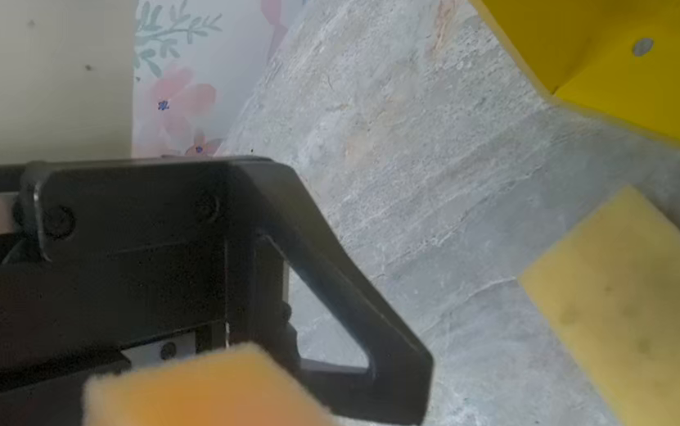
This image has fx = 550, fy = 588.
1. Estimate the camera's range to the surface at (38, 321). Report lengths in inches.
The depth is 5.0 inches.
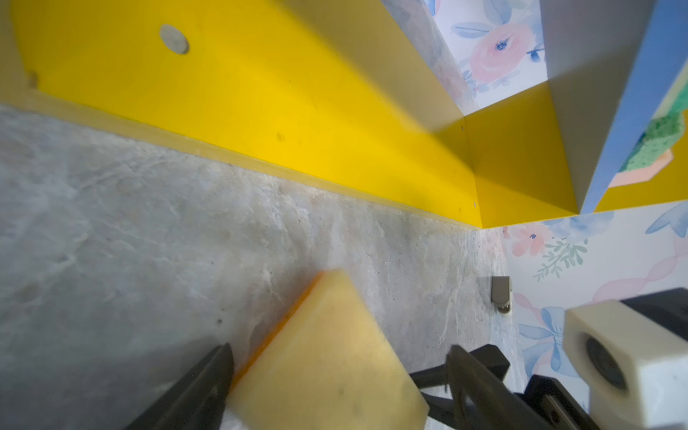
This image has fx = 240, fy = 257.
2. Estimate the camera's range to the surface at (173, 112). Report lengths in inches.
The depth is 3.5 inches.
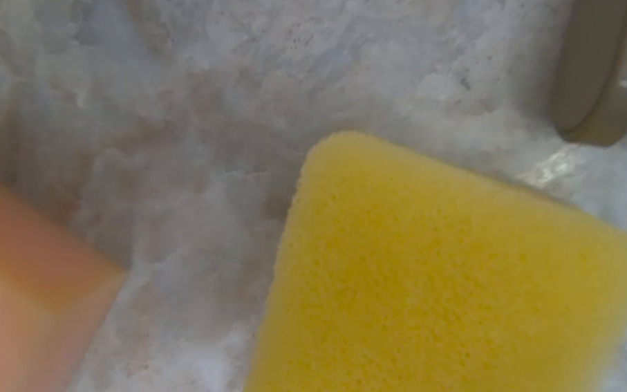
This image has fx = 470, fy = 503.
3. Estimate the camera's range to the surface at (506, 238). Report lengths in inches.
The depth is 3.2 inches.
